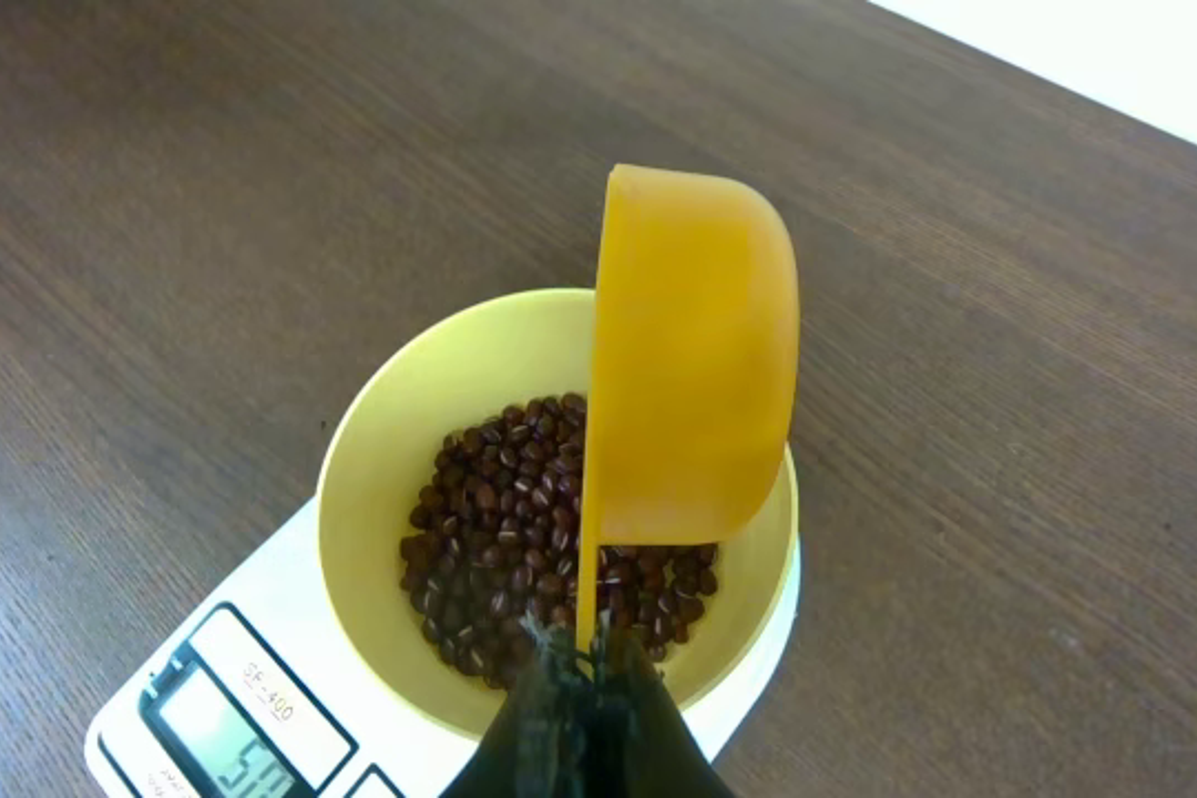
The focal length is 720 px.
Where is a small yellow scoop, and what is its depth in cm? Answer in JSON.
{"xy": [697, 275], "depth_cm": 9.9}
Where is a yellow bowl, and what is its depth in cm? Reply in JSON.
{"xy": [499, 355], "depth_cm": 21.6}
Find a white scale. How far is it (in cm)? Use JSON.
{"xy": [253, 717], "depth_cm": 21.7}
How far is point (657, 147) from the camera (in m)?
0.35
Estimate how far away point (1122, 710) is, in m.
0.23
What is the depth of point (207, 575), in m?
0.26
